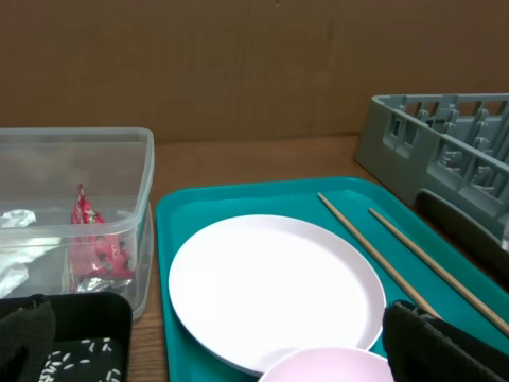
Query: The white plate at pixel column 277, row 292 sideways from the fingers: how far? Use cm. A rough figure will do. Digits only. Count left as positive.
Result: -5
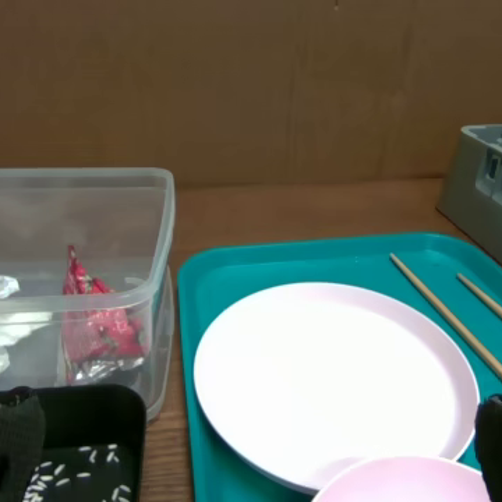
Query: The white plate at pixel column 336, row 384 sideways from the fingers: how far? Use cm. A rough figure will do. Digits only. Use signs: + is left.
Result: -5
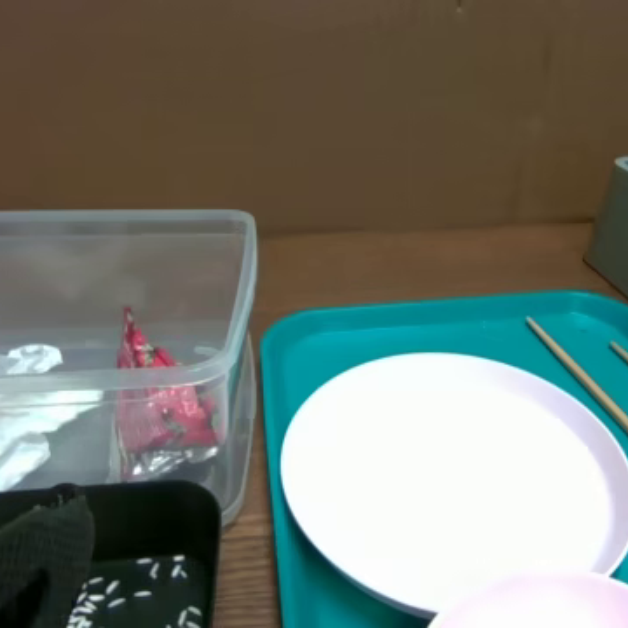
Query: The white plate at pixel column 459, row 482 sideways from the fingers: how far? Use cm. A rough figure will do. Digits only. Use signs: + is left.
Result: -5
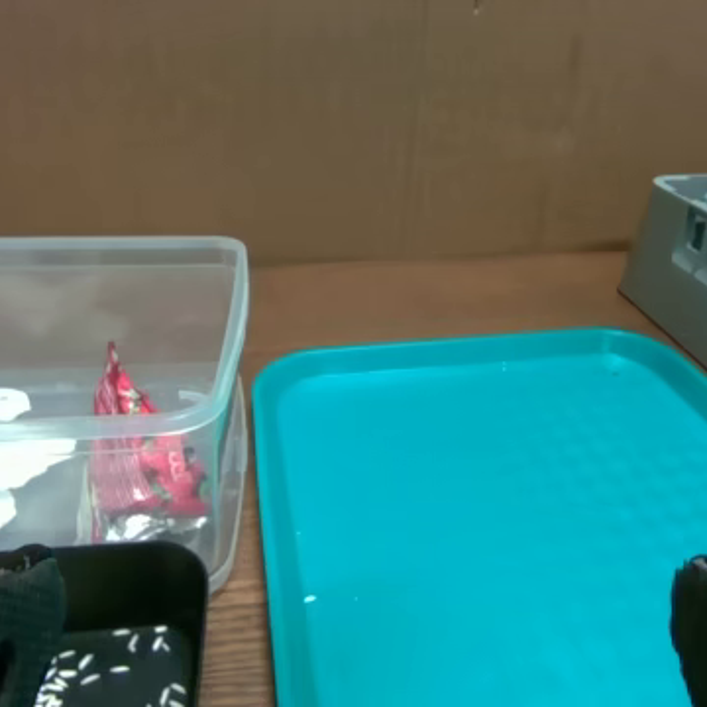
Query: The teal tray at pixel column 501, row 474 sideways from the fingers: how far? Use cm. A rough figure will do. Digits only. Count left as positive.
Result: -7
